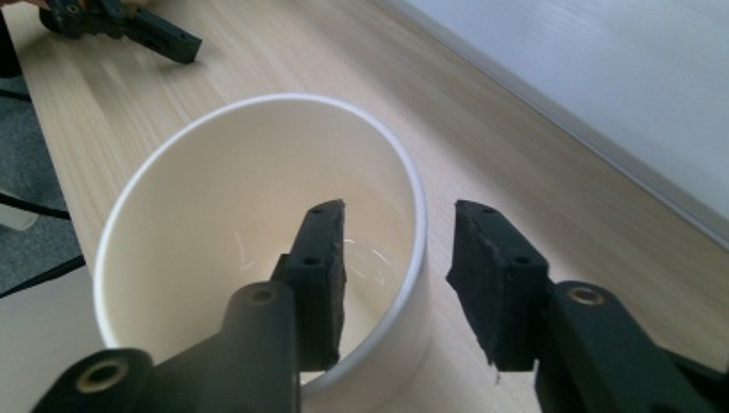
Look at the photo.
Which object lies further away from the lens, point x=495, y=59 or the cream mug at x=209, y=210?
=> Point x=495, y=59 is more distant.
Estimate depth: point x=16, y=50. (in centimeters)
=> Point x=16, y=50 sits about 30.6 centimeters away.
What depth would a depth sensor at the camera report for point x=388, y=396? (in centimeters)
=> 15.0 centimeters, roughly.
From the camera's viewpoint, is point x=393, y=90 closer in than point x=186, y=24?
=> yes
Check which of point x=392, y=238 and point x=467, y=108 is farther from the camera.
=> Point x=467, y=108 is deeper.
